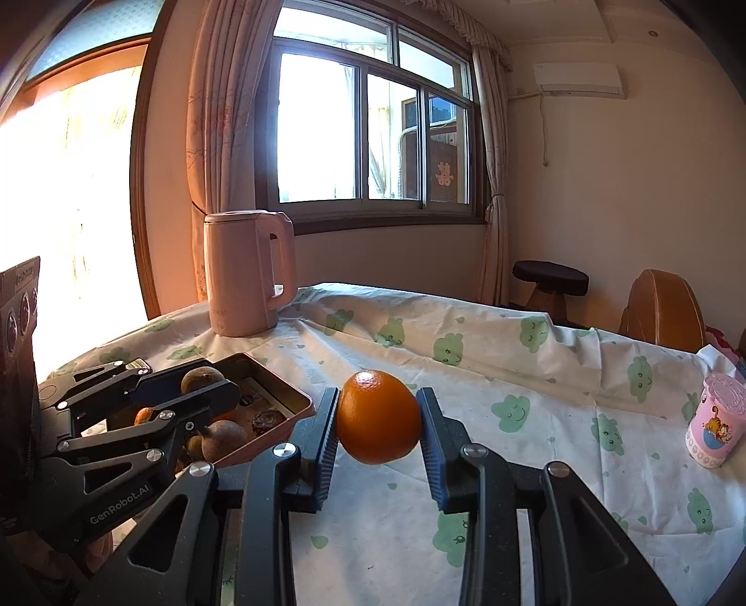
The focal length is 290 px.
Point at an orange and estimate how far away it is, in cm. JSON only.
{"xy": [379, 422], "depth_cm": 9.5}
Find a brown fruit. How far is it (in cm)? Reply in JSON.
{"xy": [221, 438], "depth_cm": 19.8}
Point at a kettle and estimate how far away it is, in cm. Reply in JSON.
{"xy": [245, 301], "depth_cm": 45.9}
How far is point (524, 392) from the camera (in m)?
0.312
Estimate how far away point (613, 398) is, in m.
0.262
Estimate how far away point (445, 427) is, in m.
0.091
